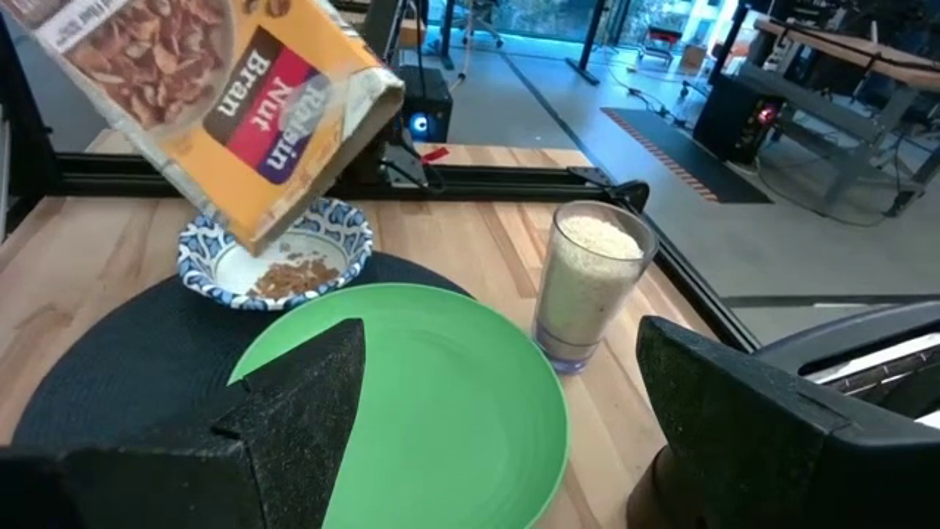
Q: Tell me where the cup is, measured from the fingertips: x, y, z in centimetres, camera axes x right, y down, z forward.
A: (8.3, -1.8, 25.4)
